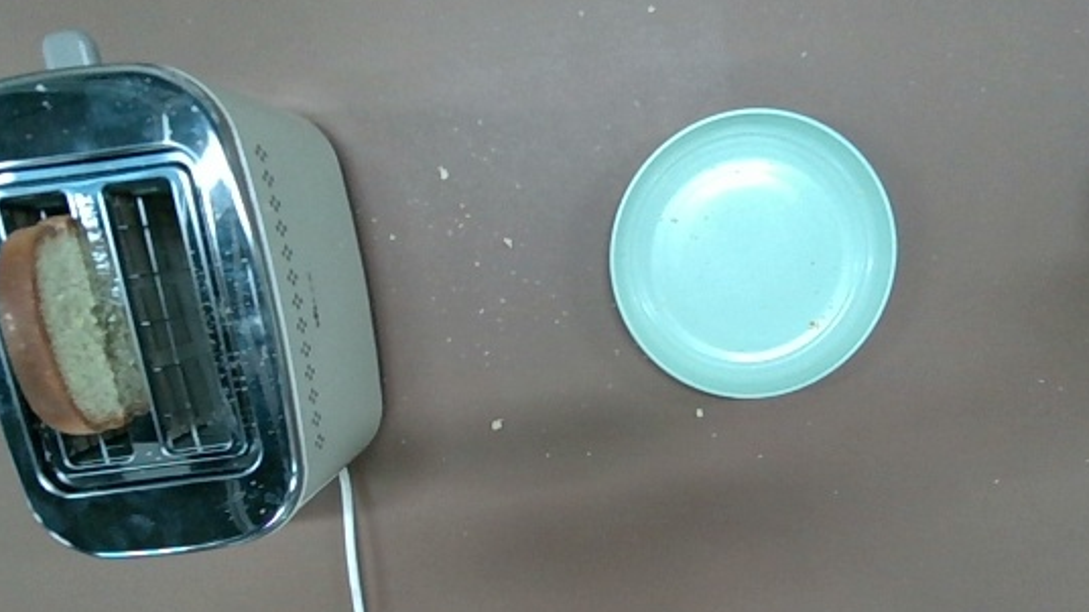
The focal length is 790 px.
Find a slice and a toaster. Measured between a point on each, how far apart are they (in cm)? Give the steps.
Slice: pixel (66, 334), depth ≈ 36.3 cm
Toaster: pixel (202, 192), depth ≈ 37.9 cm
Difference across the image ≈ 8.9 cm
Depth difference = 37.9 − 36.3 = 1.6 cm
Straight-line distance = √(difference across the image² + depth difference²) = √(8.9² + 1.6²) = 9.0 cm
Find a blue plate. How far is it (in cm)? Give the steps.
Location: (752, 238)
Opposite edges: (752, 110), (752, 397)
Size in pixels = 397 − 110 = 287 px
Actual size ≈ 19.8 cm
Distance from the camera = focal length × actual size ÷ size in pixels = 790 × 19.8 ÷ 287 = 54.5 cm
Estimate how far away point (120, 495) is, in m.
0.409
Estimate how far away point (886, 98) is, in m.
0.546
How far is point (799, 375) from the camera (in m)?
0.569
